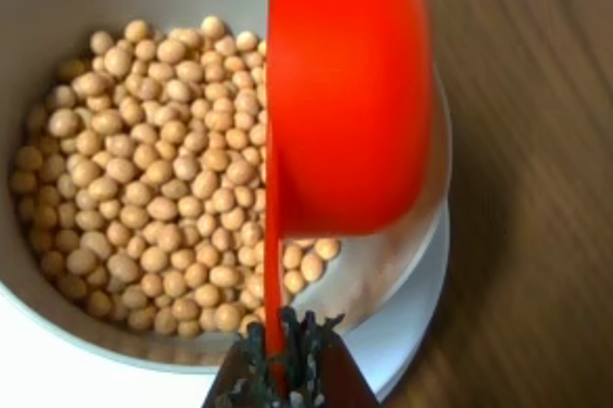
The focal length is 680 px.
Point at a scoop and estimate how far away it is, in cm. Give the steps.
Location: (350, 51)
Edge pixels: (267, 126), (429, 127)
Apparent span = sqrt((429 - 267)^2 + (127 - 126)^2) = 162 px
True span: about 2.9 cm
Depth = focal length * true span / apparent span = 680 * 2.9 / 162 = 12.2 cm
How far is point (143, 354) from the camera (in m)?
0.142
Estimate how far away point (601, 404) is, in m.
0.232
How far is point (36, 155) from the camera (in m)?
0.179
